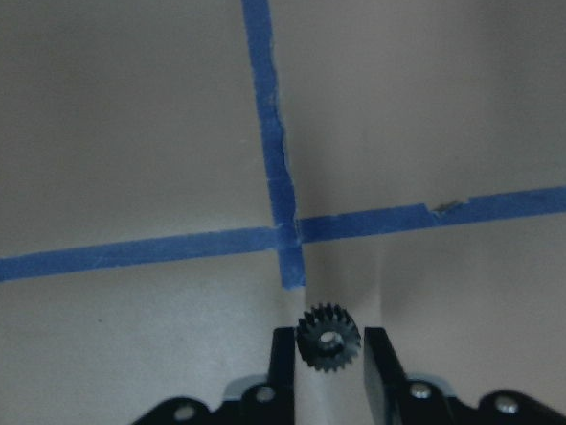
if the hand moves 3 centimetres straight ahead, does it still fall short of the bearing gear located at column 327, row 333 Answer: No
